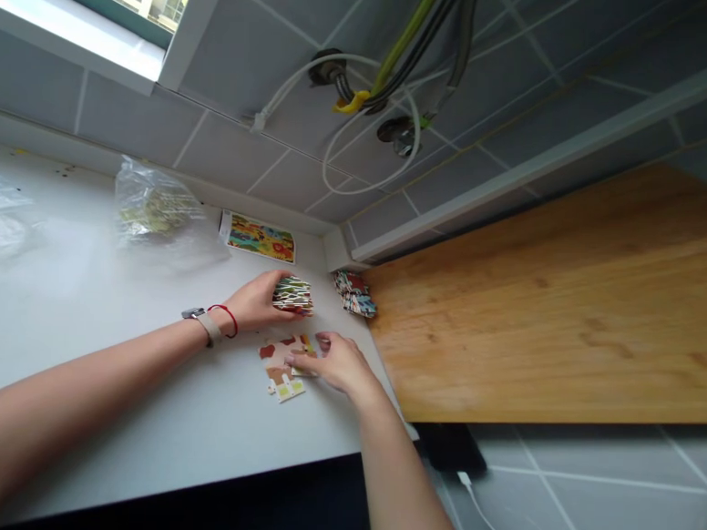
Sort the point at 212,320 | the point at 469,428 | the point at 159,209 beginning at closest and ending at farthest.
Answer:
1. the point at 212,320
2. the point at 159,209
3. the point at 469,428

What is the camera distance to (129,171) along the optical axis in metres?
0.29

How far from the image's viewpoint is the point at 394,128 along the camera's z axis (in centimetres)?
46.7

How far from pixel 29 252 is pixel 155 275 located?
152 millimetres

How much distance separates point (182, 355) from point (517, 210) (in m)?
0.61

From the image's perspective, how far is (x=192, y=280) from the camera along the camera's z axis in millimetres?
395

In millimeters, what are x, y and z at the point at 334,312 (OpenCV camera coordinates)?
(-42, 128, 602)

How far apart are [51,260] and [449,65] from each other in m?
0.61

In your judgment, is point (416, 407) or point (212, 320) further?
point (416, 407)

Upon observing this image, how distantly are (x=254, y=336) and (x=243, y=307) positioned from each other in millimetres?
86

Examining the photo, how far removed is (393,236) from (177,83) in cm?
49.8

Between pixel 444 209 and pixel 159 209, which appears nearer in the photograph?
pixel 159 209

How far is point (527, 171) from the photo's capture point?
0.49m

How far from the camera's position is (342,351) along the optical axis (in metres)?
0.42

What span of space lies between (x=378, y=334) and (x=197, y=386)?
1.255 ft

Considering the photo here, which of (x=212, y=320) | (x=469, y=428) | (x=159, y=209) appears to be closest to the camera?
(x=212, y=320)

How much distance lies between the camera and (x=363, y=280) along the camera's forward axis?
68.1cm

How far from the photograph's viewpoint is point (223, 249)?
47.0 centimetres

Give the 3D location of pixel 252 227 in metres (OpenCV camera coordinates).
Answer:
(-0.205, -0.102, 0.555)

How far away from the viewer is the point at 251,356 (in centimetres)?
40.1

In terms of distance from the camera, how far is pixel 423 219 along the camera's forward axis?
1.914ft

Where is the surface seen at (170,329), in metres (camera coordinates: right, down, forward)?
(-0.201, 0.099, 0.284)
